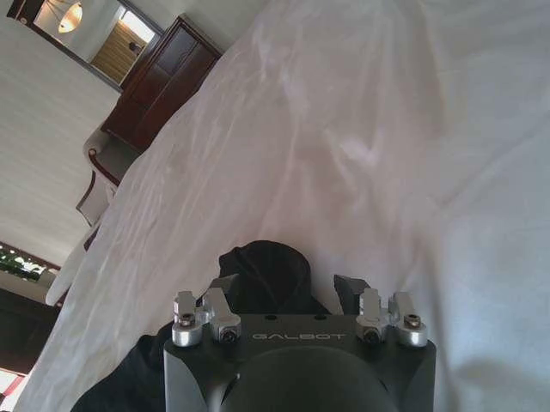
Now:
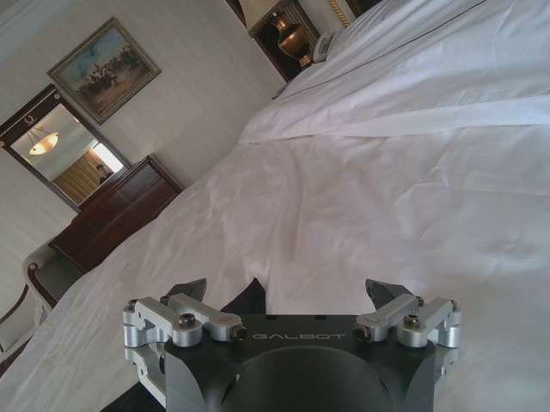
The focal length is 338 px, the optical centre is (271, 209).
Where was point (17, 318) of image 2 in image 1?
[94, 199]
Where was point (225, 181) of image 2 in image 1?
[277, 27]
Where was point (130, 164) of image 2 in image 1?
[161, 30]
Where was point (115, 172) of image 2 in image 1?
[148, 41]
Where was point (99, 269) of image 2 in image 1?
[149, 151]
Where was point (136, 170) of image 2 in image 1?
[169, 36]
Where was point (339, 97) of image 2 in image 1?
out of view
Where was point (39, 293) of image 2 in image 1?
[105, 177]
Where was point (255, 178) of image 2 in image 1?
[322, 12]
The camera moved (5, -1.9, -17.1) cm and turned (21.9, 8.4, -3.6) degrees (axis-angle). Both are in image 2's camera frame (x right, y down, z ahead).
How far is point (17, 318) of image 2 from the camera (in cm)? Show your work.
Same point in image 1: (94, 199)
Lens distortion: small
Corrected for the turn = (94, 199) rotated by (-21.9, -8.4, 3.6) degrees = (8, 324)
Disparity in x = 8 - 17 = -9 px, too small to triangulate
Depth by eye: about 329.5 cm
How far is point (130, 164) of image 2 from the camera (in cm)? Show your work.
Same point in image 1: (161, 30)
Lens distortion: small
Corrected for the turn = (161, 30) rotated by (-21.9, -8.4, 3.6) degrees = (127, 161)
Disparity in x = 127 - 130 = -3 px, too small to triangulate
Depth by eye: about 338.6 cm
